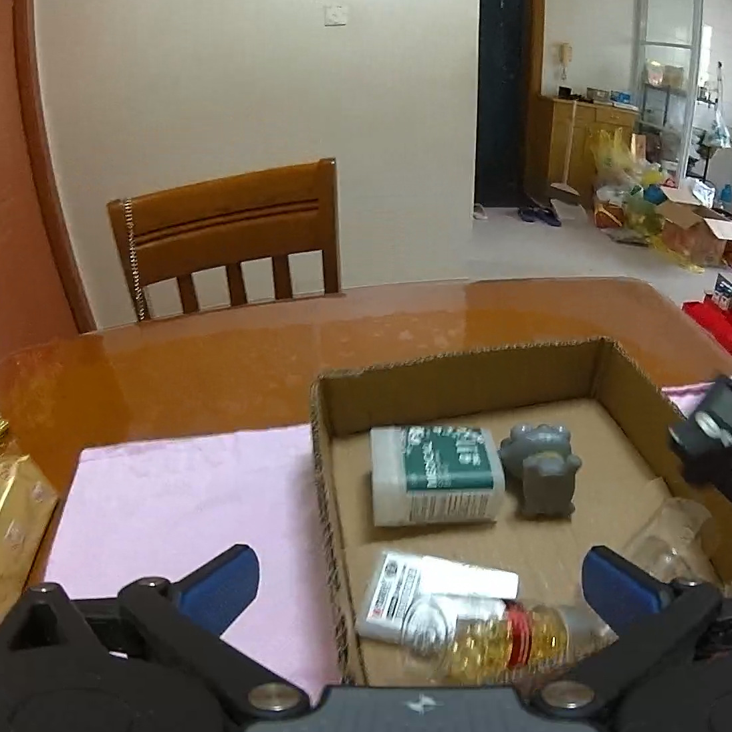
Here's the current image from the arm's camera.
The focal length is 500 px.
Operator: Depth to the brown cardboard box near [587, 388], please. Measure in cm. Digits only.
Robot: 42.9
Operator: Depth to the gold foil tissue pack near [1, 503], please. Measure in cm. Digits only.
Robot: 27.3
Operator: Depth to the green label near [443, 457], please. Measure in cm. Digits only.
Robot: 31.4
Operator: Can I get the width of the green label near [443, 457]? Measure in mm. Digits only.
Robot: 54
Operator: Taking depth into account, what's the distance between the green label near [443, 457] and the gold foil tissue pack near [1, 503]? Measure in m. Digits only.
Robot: 0.335
